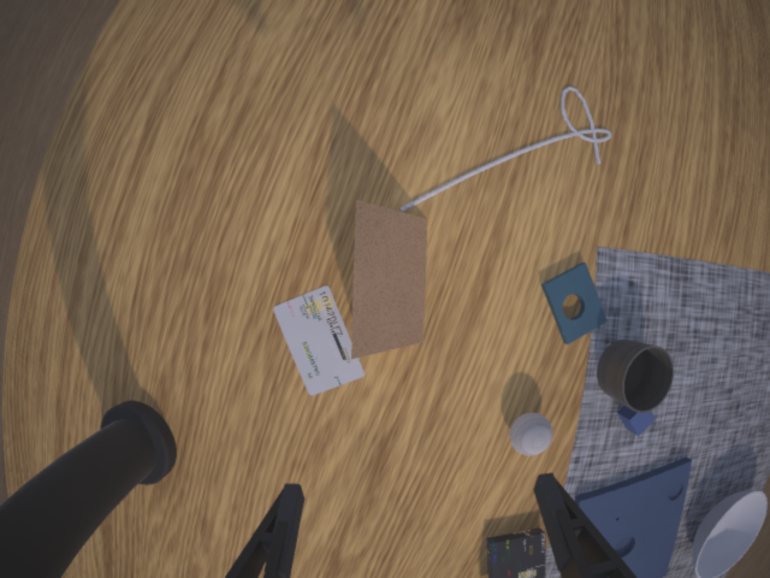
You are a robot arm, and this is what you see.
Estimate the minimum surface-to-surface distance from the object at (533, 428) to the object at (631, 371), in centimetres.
6.6 centimetres

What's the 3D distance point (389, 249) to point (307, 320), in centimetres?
10.2 centimetres

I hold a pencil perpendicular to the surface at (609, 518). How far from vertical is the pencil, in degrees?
0 degrees

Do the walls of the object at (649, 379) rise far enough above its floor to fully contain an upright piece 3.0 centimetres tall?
Yes

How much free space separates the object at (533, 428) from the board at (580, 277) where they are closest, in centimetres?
6.8 centimetres

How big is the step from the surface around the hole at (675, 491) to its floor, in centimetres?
0.4 centimetres

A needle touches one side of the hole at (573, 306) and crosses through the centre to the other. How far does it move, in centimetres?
2.4 centimetres

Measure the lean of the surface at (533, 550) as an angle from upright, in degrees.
72 degrees

